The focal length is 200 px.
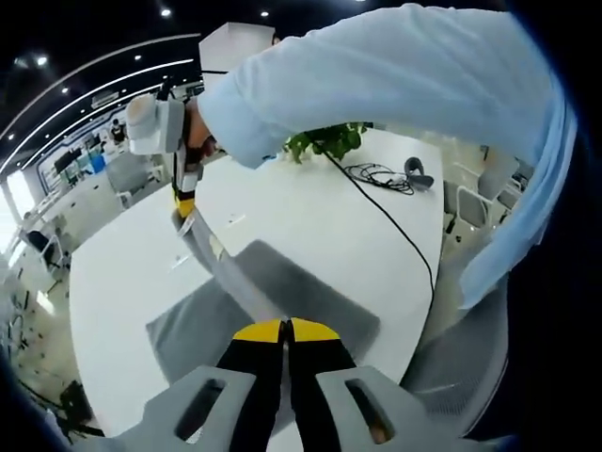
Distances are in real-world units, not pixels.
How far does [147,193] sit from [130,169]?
1.224 feet

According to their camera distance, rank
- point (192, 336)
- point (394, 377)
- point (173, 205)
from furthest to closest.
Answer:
point (173, 205) > point (192, 336) > point (394, 377)

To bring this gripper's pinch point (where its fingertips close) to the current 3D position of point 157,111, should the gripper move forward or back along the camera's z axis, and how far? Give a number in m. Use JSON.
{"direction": "forward", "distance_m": 0.034}

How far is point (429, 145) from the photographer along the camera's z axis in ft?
4.29

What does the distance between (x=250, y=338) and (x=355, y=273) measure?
1.257 feet

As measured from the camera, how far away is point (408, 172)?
73.8 centimetres

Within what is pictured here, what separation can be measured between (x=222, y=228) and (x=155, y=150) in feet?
1.37

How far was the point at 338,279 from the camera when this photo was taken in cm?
42.3

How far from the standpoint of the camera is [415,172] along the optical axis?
0.77 metres

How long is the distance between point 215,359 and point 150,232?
0.54 m

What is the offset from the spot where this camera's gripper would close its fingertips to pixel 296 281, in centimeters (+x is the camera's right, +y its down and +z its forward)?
(0.6, 6.2, 30.0)

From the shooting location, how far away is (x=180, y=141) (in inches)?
7.85

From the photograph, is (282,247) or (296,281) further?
(282,247)

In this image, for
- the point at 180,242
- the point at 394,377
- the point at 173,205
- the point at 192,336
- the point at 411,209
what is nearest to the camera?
the point at 394,377

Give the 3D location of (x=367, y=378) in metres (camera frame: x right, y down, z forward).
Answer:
(0.025, 0.052, 0.052)

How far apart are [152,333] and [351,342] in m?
0.41

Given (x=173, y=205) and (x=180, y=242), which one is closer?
(x=180, y=242)

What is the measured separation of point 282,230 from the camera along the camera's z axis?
22.04 inches

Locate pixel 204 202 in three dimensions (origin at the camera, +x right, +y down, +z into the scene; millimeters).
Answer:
(-348, -101, 712)

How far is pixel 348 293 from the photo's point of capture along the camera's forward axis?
1.288ft

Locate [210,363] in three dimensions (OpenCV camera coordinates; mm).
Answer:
(-153, 242, 279)

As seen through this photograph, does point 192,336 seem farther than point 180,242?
No

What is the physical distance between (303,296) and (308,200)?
1.213ft

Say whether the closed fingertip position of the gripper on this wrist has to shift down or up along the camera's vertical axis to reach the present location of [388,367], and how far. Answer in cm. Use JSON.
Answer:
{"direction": "down", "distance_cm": 19.2}

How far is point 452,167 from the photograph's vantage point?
1369 mm

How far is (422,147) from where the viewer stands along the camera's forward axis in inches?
48.77

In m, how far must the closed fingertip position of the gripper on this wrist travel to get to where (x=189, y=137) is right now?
0.22
